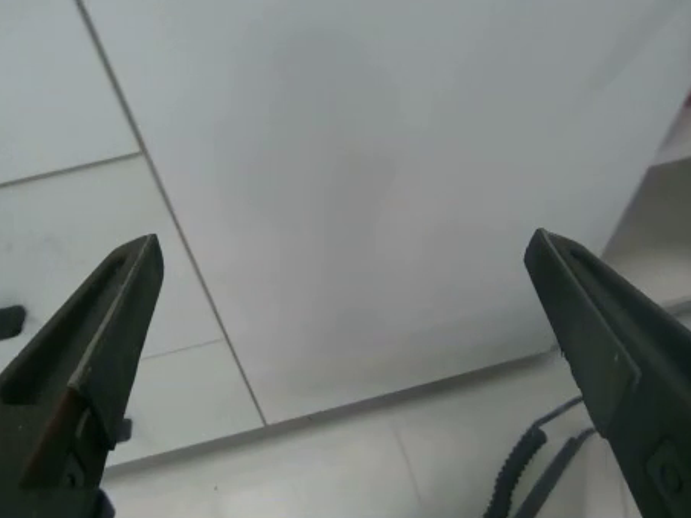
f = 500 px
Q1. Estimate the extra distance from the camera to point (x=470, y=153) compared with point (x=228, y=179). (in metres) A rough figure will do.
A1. approx. 0.05 metres

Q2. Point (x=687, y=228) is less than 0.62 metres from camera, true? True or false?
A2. false

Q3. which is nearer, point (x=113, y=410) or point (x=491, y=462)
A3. point (x=113, y=410)

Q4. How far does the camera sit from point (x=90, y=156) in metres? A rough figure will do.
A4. approx. 0.28 metres

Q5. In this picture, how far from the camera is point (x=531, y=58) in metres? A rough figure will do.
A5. approx. 0.33 metres

